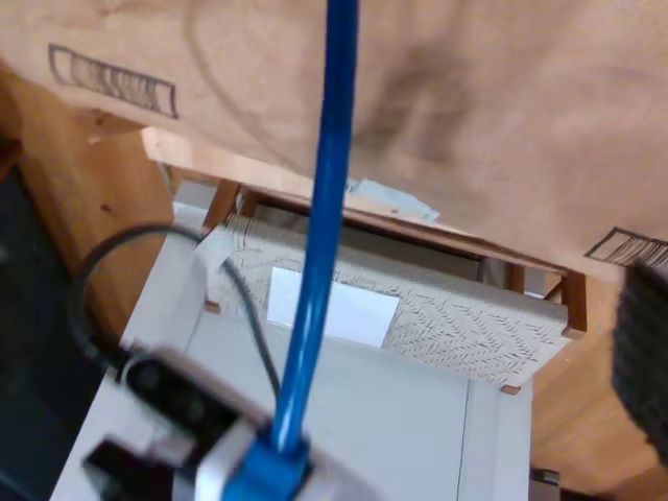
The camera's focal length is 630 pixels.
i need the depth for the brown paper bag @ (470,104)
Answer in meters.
0.35 m
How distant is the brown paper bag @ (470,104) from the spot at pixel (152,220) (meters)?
1.91 m
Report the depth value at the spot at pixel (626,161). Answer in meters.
0.36 m
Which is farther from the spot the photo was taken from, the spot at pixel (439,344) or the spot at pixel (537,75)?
the spot at pixel (439,344)
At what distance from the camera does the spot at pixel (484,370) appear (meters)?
1.63 m
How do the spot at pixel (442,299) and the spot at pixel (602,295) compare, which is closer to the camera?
the spot at pixel (442,299)
